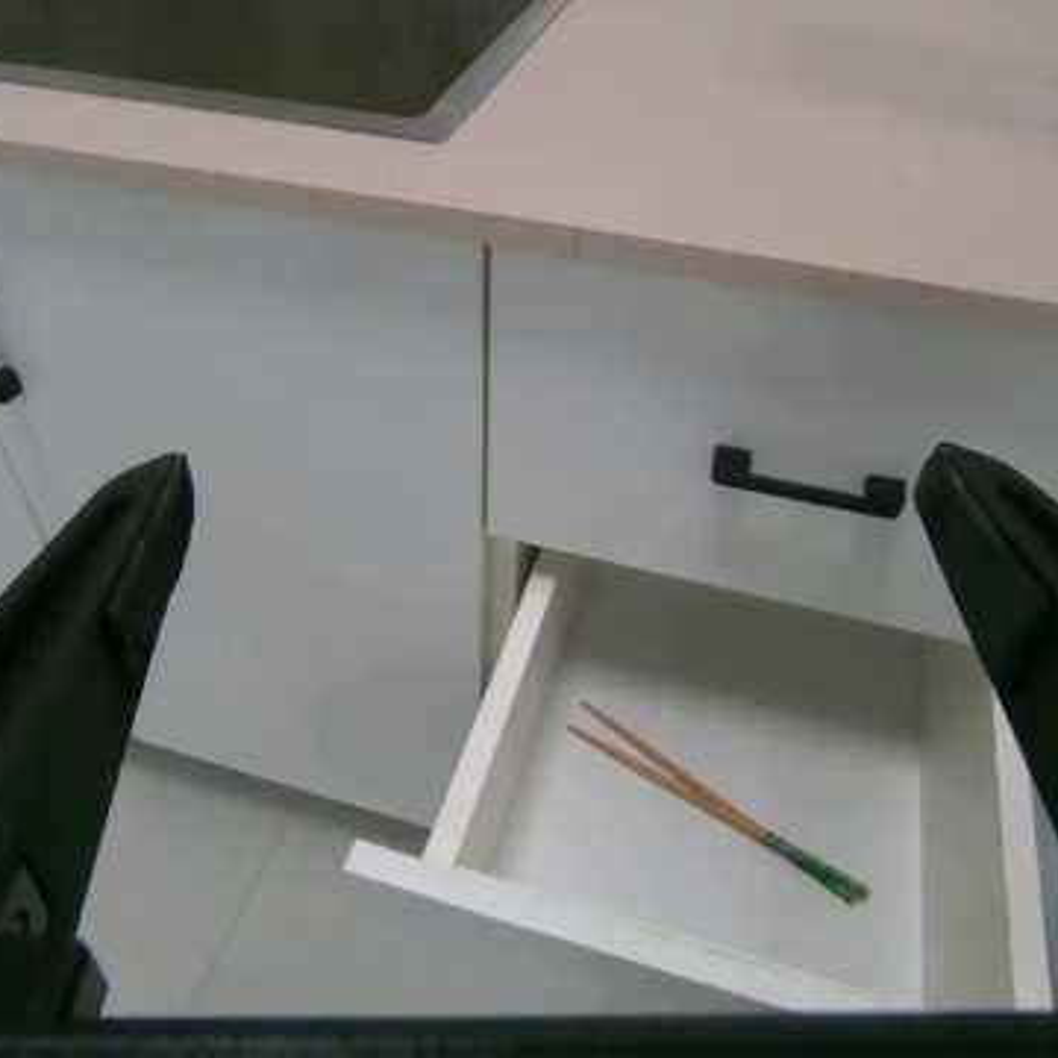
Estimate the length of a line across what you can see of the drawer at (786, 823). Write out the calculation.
Real size: about 32.4 cm
Opposite edges: (466, 752), (1037, 879)
Size in pixels = sqrt((1037 - 466)^2 + (879 - 752)^2) = 585 px
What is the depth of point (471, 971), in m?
0.517
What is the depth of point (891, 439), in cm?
50.6
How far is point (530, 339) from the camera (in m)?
0.524
